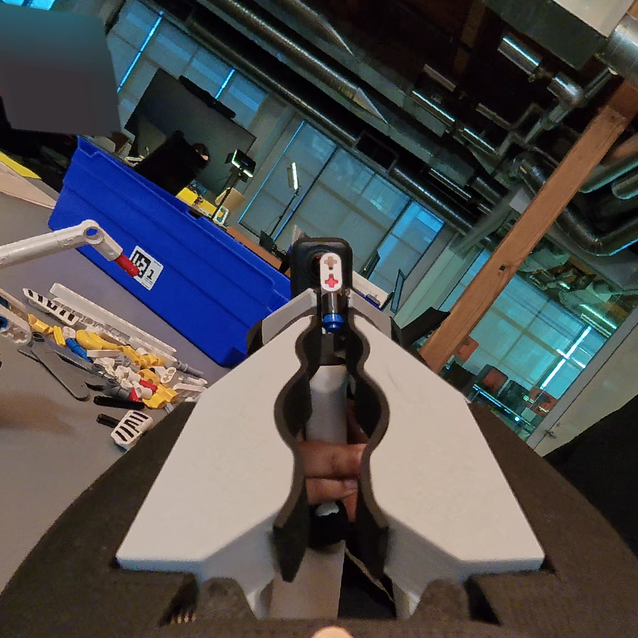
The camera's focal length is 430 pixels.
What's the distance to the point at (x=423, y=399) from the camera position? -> Approximately 9.3 cm.
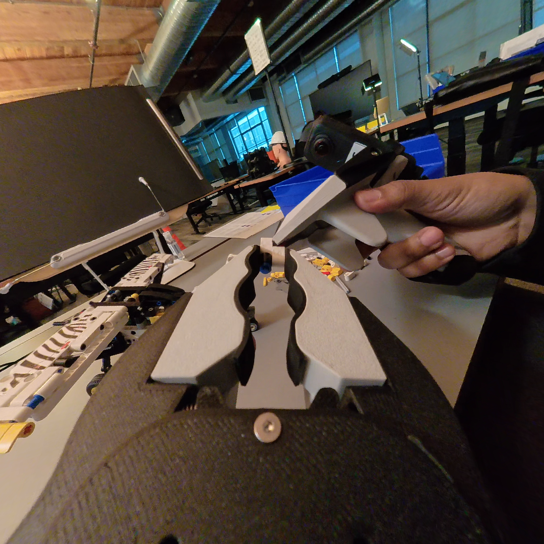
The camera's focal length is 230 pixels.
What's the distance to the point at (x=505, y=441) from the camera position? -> Approximately 12.2 cm.
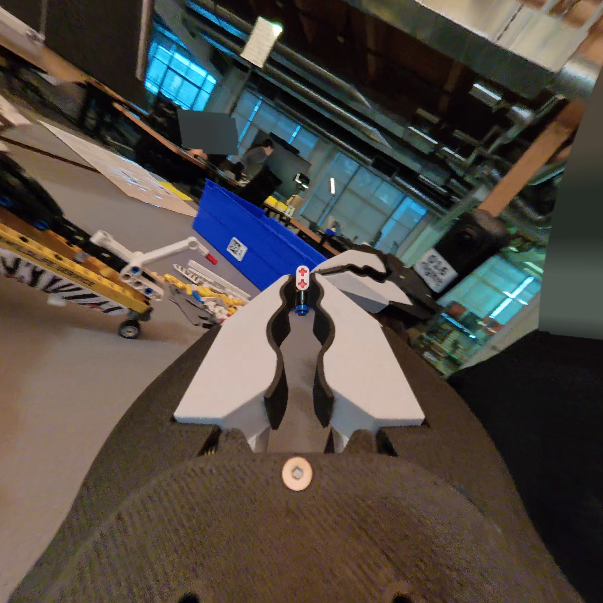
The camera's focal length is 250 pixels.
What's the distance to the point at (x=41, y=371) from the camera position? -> Approximately 14.6 cm.
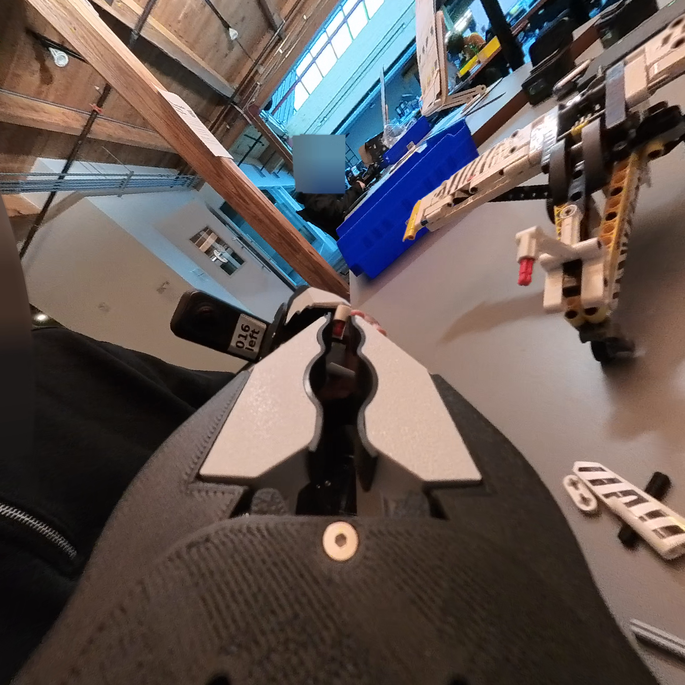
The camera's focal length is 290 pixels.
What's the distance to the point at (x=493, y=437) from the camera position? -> Approximately 7.3 cm.
